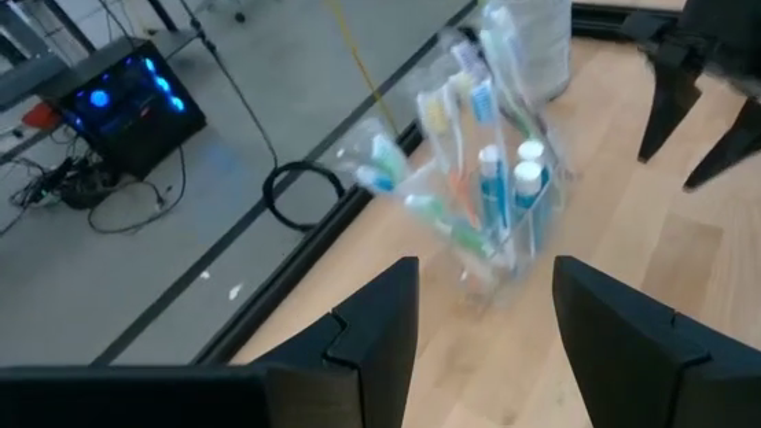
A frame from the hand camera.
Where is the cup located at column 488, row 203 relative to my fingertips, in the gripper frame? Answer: 2.5 centimetres to the right, 7.3 centimetres down and 23.5 centimetres forward
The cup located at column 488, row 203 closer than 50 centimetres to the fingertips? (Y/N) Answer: Y
